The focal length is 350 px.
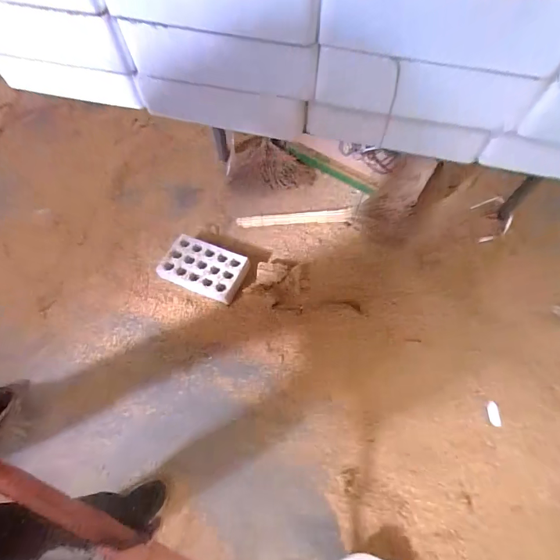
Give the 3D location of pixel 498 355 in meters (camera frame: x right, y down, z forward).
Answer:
(0.594, 0.206, 0.948)

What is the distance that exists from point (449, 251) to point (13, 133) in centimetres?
183.9

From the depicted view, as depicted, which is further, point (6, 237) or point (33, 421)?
point (6, 237)

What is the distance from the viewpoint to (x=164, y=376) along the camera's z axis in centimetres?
109.7

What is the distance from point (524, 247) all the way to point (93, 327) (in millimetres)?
1566

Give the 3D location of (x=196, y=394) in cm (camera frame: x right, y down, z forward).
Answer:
(-25.8, 35.5, 107.9)

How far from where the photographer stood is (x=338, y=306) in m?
1.123

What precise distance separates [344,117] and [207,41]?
186mm

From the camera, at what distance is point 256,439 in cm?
103.5

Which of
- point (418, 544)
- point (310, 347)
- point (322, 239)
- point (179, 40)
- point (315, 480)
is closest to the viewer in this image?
point (179, 40)

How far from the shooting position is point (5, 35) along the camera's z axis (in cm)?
43.5

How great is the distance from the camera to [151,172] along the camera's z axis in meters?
1.440

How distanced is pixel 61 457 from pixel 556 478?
1.257 metres

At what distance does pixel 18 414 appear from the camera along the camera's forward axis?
1.068 meters

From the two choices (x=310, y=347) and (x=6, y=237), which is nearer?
(x=310, y=347)

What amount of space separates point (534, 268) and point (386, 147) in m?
1.062

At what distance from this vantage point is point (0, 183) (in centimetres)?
141.4

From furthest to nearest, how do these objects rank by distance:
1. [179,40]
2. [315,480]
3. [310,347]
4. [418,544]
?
[310,347]
[315,480]
[418,544]
[179,40]

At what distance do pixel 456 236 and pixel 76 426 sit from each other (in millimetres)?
1424

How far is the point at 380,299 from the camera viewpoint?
1157 millimetres

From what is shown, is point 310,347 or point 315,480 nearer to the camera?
point 315,480

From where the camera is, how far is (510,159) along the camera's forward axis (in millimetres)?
470

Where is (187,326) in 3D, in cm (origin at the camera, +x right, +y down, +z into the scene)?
(-30.9, 15.5, 117.0)
